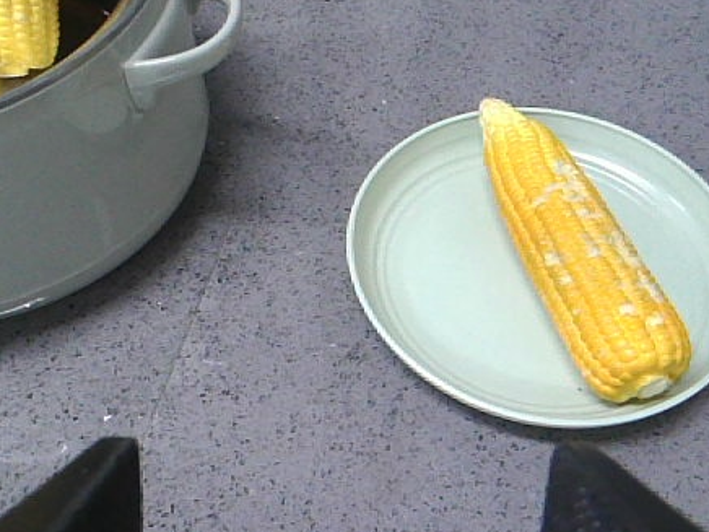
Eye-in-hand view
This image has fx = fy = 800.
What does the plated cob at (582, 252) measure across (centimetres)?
The plated cob at (582, 252) is roughly 4.7 cm across.

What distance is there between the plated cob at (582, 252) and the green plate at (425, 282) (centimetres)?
The straight-line distance between the plated cob at (582, 252) and the green plate at (425, 282) is 8.1 cm.

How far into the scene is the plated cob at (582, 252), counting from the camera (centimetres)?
The distance from the camera to the plated cob at (582, 252) is 36.4 cm.

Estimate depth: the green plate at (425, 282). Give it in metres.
The camera sees the green plate at (425, 282) at a depth of 0.407 m.

